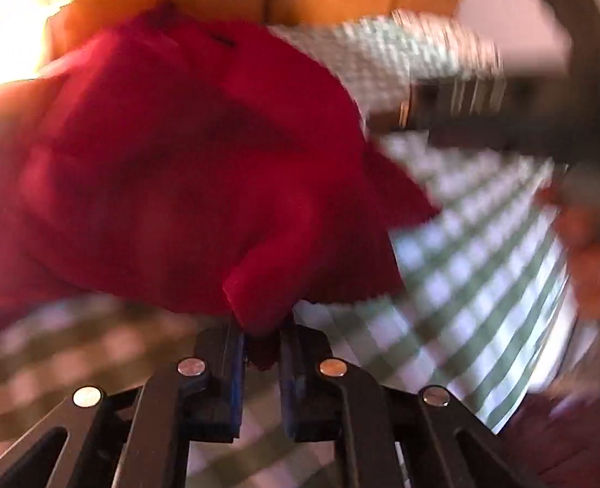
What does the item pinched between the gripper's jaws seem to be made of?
Soft fabric
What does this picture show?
A black two-jawed gripper is holding a piece of red fabric above a green and white checked cloth, with another dark device blurred at the right.
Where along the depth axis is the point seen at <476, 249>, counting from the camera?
10.7 inches
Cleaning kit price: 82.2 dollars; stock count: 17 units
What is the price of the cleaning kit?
82.2 dollars
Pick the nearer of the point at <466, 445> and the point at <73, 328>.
The point at <466, 445>
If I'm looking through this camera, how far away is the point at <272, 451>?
5.6 inches
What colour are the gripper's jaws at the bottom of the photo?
The jaws are black.
